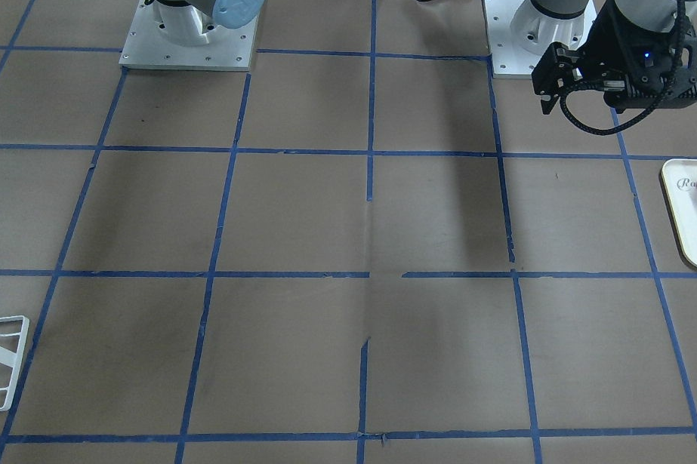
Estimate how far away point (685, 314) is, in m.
0.844
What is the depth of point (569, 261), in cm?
88.3
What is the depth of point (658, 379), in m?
0.793
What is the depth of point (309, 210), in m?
0.906
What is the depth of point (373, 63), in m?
1.083
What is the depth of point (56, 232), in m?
0.862
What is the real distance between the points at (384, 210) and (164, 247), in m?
0.367
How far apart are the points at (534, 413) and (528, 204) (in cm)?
35.0
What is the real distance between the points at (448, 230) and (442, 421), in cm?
30.4
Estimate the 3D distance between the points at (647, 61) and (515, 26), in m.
0.673
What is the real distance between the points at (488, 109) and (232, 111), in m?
0.493
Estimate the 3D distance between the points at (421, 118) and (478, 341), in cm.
43.6
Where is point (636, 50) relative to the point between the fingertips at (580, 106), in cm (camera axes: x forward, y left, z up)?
-16.2, 0.1, 2.4
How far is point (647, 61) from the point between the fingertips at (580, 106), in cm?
16.5
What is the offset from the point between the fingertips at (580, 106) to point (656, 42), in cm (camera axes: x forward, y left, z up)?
-17.0, -1.3, 2.8
